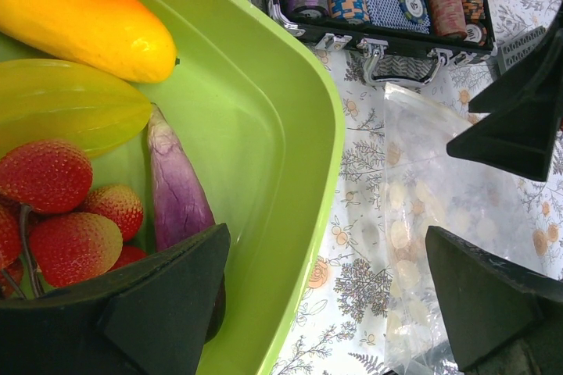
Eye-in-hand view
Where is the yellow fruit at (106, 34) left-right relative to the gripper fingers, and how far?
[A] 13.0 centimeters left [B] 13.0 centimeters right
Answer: A
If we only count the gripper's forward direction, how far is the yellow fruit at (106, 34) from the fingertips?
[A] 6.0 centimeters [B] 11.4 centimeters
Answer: B
